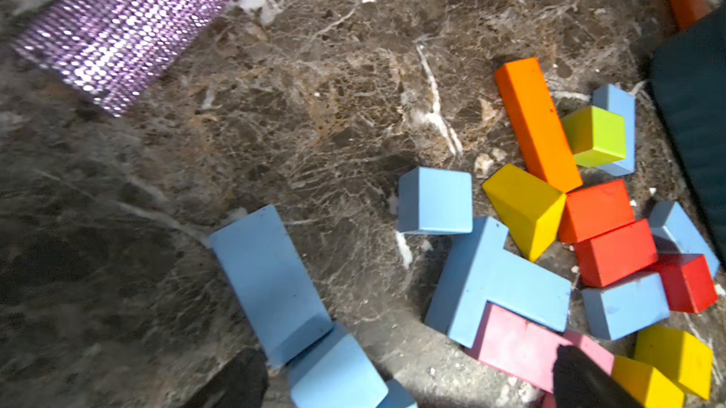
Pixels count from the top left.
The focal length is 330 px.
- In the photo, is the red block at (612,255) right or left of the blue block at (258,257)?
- Right.
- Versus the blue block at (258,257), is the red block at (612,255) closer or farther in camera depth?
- Farther.
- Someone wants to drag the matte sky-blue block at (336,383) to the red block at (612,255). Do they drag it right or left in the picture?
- Right.
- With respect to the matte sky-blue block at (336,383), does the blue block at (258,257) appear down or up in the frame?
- Up.
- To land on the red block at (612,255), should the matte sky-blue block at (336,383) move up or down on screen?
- Up.
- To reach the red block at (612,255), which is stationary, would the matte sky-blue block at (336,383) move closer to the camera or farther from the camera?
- Farther.
